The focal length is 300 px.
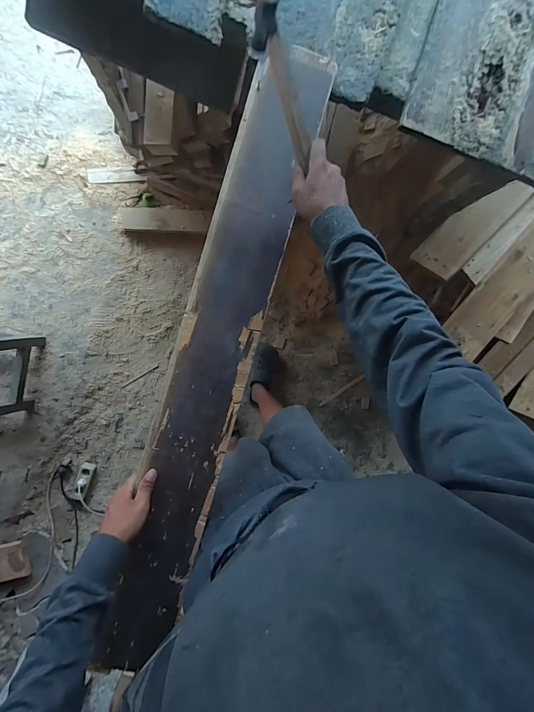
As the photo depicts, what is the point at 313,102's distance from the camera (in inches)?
22.01

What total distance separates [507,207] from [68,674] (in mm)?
1461

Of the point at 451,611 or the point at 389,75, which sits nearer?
the point at 451,611

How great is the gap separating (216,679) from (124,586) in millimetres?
430

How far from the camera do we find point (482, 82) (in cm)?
62.5

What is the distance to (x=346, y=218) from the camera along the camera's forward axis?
427mm

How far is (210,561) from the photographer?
441mm

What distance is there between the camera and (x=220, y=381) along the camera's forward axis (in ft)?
1.762

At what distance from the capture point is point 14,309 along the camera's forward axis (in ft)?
4.399

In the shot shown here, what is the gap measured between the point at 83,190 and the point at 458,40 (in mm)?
1412

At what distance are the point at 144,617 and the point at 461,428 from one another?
619 mm

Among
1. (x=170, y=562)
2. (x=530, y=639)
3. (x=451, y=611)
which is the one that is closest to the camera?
(x=530, y=639)

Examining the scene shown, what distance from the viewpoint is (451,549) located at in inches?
8.33

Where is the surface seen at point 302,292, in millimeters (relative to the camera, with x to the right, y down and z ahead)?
(169, -304, 1432)

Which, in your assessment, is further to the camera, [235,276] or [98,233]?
[98,233]

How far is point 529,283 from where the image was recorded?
98.1 centimetres

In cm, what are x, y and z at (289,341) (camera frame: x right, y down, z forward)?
(11.1, -7.3, 146.9)

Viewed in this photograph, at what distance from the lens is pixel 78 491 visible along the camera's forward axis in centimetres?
139.1

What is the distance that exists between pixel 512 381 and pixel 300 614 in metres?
1.451

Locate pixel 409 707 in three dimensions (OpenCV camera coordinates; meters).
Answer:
(0.068, 0.169, 0.145)

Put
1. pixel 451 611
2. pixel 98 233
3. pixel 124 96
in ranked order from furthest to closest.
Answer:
pixel 98 233 → pixel 124 96 → pixel 451 611

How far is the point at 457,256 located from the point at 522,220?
25.6 cm
